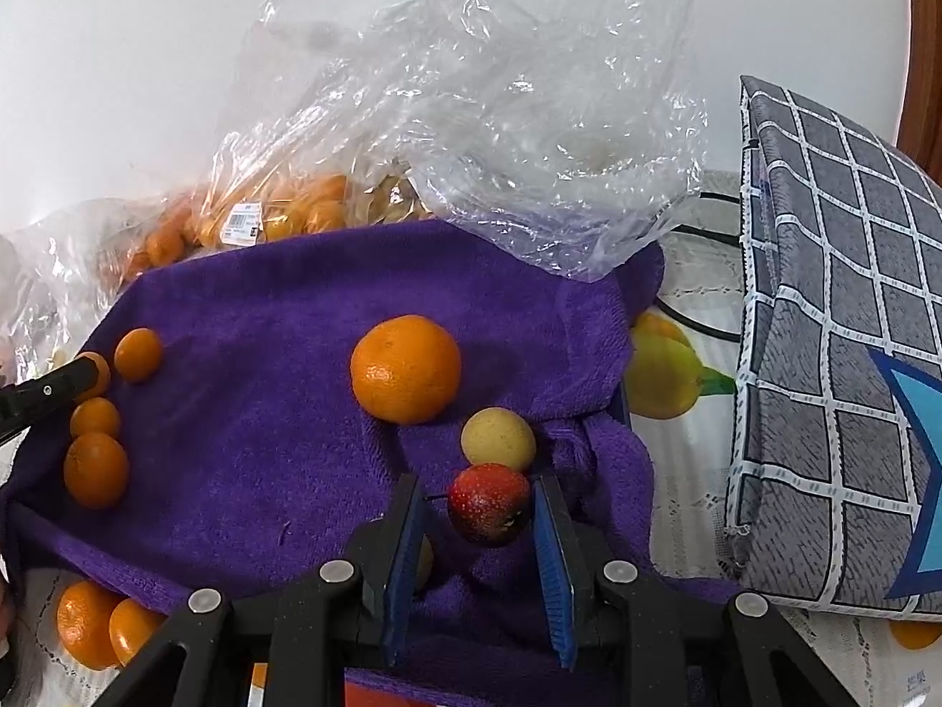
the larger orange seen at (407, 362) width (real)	0.042 meters
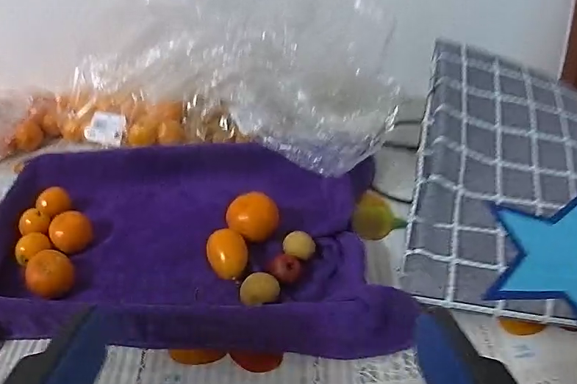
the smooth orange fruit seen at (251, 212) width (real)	0.042 meters
